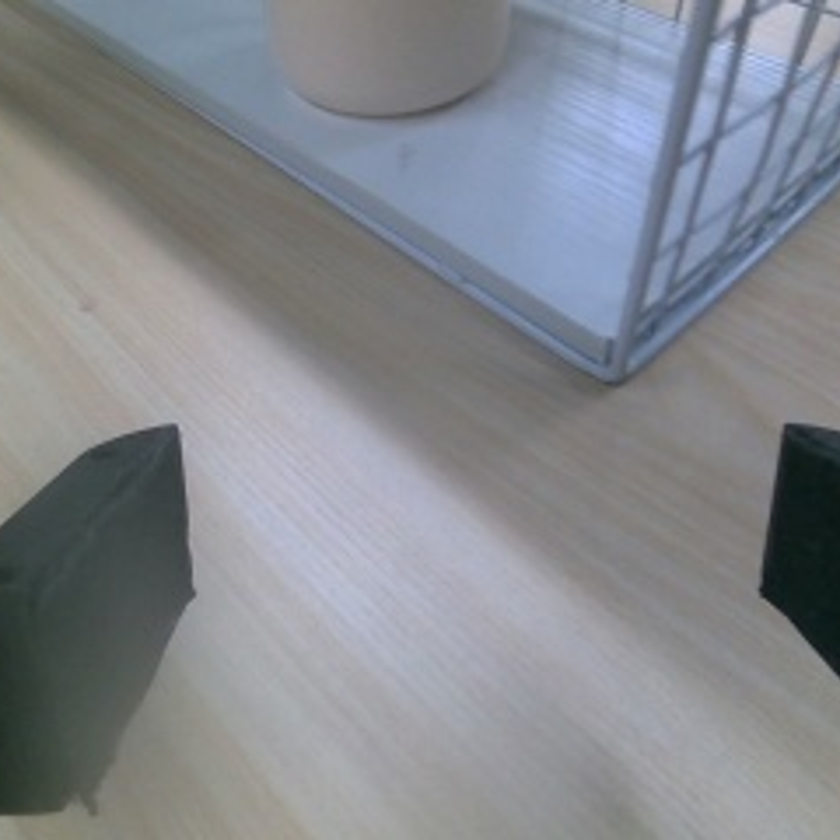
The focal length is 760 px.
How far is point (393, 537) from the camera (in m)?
0.18
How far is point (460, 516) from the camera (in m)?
0.18
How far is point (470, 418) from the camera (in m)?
0.20
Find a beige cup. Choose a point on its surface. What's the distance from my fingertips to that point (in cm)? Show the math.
Where the fingertips would meet: pixel (468, 463), depth ≈ 11.2 cm
Beige cup: pixel (393, 47), depth ≈ 23.6 cm
Ahead = object depth - fingertip depth = 23.6 - 11.2 = 12.4 cm
Right of the fingertips ≈ -1.3 cm
Down from the fingertips ≈ -12.2 cm
Straight-line distance = √(ahead² + right² + down²) = √(12.4² + (-1.3)² + (-12.2)²) = 17.4 cm
